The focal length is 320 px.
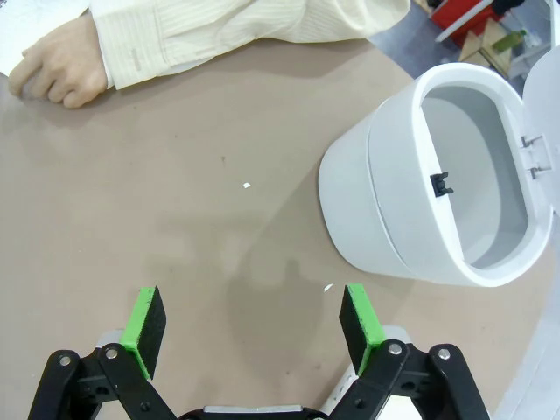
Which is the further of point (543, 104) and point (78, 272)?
point (78, 272)

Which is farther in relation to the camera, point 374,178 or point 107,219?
point 107,219

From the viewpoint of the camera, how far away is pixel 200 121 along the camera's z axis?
24.9 centimetres

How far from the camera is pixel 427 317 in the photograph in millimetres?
285

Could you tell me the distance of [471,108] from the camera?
195 millimetres

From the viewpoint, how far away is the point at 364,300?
0.127 m

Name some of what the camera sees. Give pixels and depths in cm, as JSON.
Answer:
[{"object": "white bin", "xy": [385, 201], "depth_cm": 17.7}]

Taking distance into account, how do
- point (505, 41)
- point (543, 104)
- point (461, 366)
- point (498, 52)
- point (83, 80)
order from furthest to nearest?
point (498, 52), point (505, 41), point (83, 80), point (543, 104), point (461, 366)

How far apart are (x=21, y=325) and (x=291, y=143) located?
28.8cm

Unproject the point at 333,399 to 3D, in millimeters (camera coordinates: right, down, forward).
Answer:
(47, 161, 248)

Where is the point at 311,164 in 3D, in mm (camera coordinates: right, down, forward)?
(27, -45, 269)

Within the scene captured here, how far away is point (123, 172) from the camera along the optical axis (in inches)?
9.10

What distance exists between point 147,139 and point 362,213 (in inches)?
6.93

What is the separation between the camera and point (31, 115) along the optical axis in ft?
0.694

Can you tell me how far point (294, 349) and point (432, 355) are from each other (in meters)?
0.176

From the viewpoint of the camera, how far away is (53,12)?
219 millimetres

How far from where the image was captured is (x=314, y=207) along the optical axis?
266 mm

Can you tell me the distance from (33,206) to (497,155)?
0.369m
